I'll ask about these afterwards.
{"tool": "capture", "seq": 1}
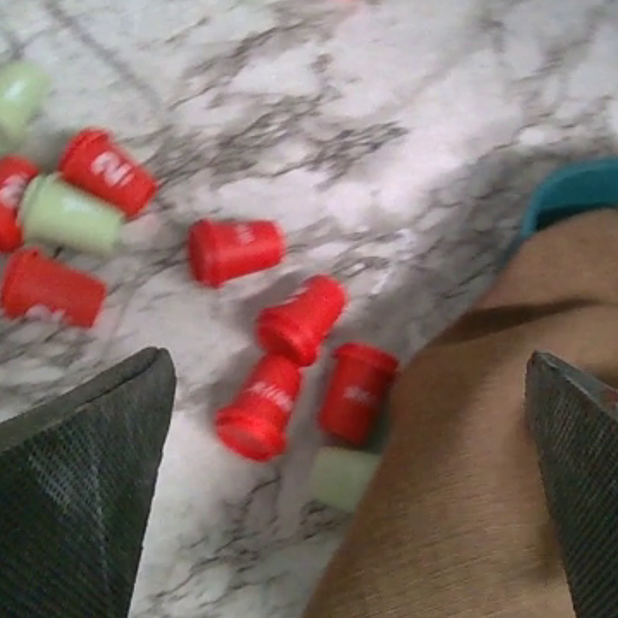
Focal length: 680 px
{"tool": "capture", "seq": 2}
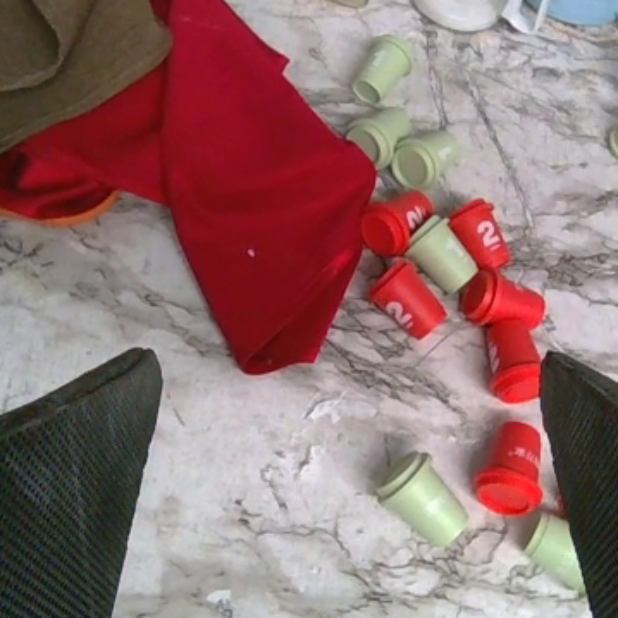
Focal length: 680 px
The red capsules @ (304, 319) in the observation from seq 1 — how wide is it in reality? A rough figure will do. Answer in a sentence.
Measured across, the red capsules @ (304, 319) in the observation from seq 1 comes to 3 cm.

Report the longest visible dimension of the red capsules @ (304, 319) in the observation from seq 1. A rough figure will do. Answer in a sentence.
The true length of the red capsules @ (304, 319) in the observation from seq 1, not its pixel size, is 4 cm.

